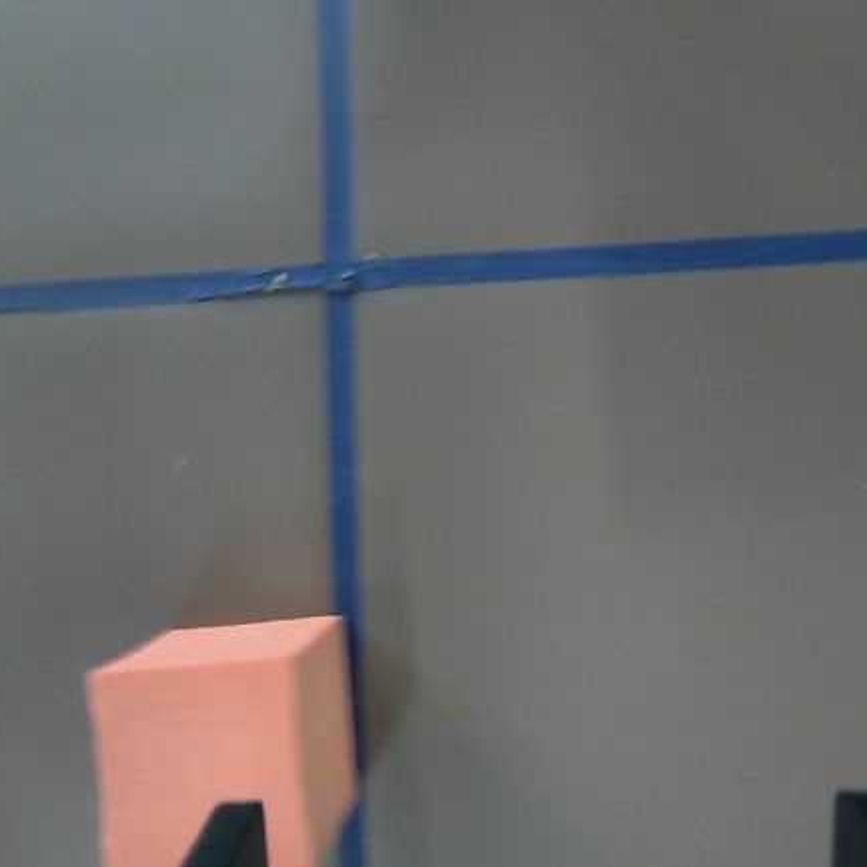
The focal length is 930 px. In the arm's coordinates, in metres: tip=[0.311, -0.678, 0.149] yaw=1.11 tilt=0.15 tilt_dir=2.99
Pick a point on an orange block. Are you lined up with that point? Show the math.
Orange block: at (215, 715)
Where the gripper would land: (533, 664)
Offset right in the picture ≈ -0.088 m
Offset up in the picture ≈ -0.002 m
Picture right, in the arm's axes = (cos(yaw), sin(yaw)) = (cos(1.11), sin(1.11)) = (0.445, 0.896)
Picture up, in the arm's axes = (-sin(yaw), cos(yaw)) = (-0.896, 0.445)
Move = offset right * picture right + offset up * picture up = -0.088 * (0.445, 0.896) + (-0.002) * (-0.896, 0.445) = (-0.037, -0.080) m
New position = tip + move = (0.311, -0.678) + (-0.037, -0.080) = (0.274, -0.758) m
Length of the move = sqrt((-0.037)^2 + (-0.080)^2) = 0.088 m
Lined up (within 0.02 m)? 0.088 >= 0.02, so no
